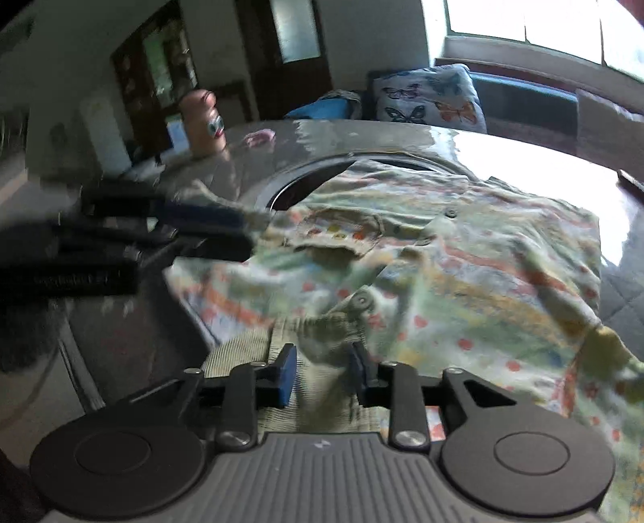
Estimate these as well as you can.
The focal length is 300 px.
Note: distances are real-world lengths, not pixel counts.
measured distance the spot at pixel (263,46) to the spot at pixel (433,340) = 3.08 meters
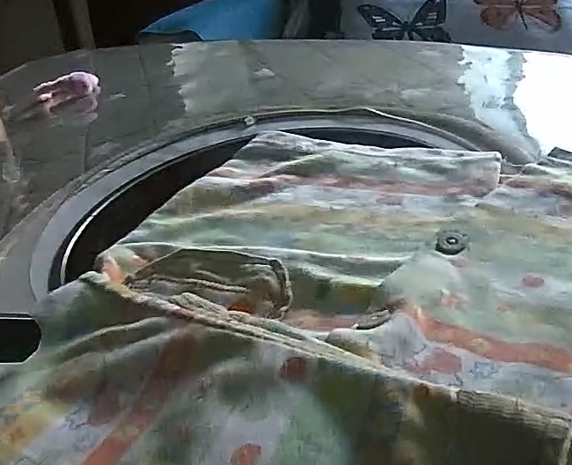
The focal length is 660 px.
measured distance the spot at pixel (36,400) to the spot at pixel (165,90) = 0.41 meters
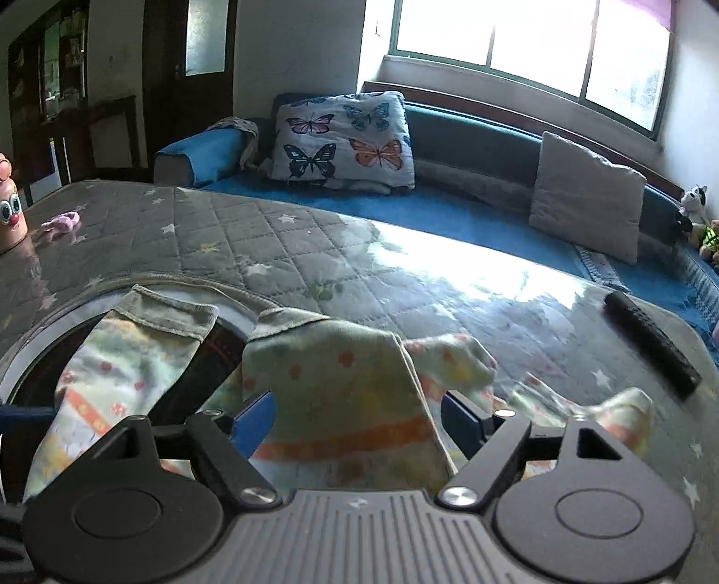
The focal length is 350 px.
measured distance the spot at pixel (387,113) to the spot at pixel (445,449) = 1.52 meters
